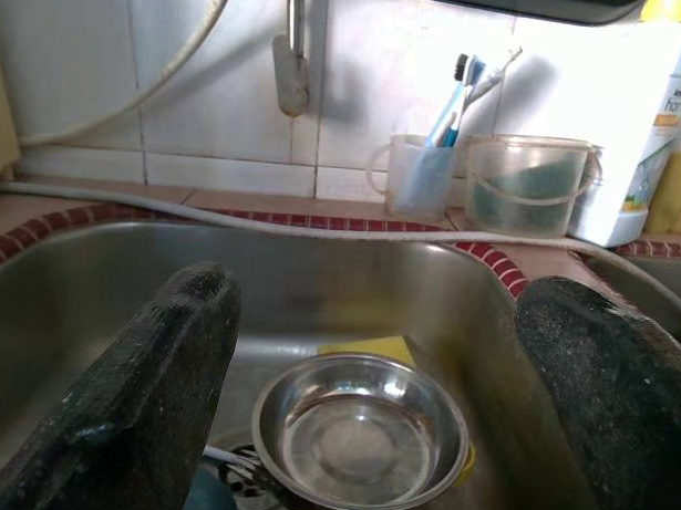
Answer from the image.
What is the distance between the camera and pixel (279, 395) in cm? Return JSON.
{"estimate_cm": 32.9}
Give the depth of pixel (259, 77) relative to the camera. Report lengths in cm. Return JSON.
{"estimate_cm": 46.3}
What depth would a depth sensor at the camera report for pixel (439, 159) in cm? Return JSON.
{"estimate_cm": 43.8}
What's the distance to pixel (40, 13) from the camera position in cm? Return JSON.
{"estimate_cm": 43.3}
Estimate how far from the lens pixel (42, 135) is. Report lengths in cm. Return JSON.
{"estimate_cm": 46.9}
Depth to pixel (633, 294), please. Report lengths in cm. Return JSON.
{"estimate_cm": 46.4}
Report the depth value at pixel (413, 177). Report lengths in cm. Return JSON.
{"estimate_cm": 44.6}
